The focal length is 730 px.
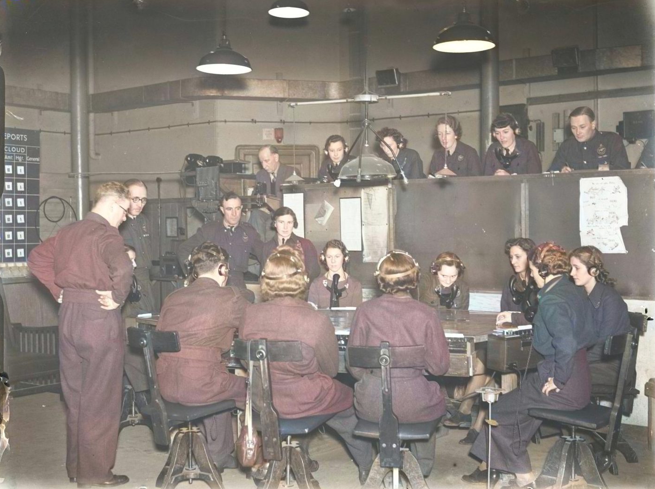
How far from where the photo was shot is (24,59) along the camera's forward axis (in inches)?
477

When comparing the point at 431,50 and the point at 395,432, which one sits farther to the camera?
the point at 431,50

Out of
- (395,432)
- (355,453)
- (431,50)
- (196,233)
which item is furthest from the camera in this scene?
(431,50)

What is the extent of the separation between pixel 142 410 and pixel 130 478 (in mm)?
823

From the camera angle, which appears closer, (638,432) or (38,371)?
(638,432)

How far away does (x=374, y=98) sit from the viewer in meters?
5.11

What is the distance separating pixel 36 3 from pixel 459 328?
6.85 metres

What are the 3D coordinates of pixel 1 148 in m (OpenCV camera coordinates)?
(-1.33, -0.39, 2.96)

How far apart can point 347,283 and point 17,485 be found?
2655 mm

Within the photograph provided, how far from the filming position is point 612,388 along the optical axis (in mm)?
4789

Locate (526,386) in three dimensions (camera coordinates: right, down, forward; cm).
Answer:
(111, 80, 406)

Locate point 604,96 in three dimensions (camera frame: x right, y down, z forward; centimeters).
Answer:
(380, -203, 996)

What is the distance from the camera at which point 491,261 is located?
6.08 metres

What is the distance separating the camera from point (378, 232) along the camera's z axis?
6590 mm

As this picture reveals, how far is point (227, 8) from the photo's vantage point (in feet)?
37.1

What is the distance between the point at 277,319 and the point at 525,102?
25.9ft

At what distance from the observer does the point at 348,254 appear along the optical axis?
19.2 ft

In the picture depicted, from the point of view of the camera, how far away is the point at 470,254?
619cm

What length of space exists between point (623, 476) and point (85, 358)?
3.33 metres

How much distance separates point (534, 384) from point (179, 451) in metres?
2.02

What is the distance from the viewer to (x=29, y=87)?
11991 millimetres

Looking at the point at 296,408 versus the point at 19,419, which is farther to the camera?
the point at 19,419

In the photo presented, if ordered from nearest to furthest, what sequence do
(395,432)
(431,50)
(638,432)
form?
(395,432), (638,432), (431,50)
